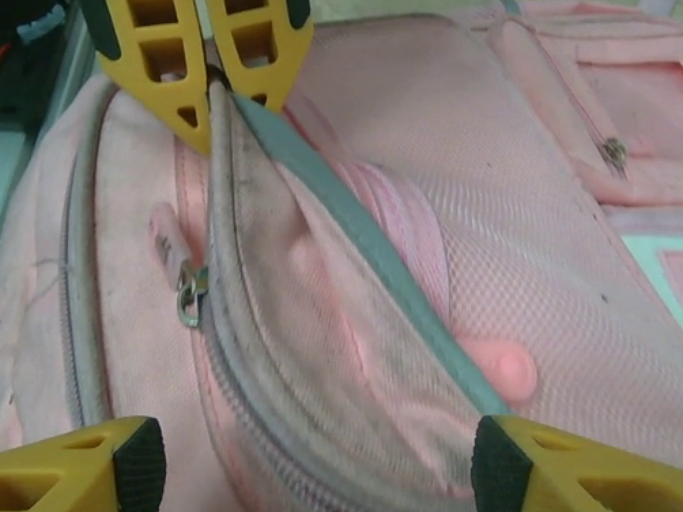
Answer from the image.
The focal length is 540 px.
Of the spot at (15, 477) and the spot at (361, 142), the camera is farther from the spot at (361, 142).
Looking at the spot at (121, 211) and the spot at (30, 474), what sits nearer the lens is the spot at (30, 474).
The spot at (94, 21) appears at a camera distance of 12.3 cm.
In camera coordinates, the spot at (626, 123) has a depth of 27.0 cm.
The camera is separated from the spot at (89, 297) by 13.9 cm.
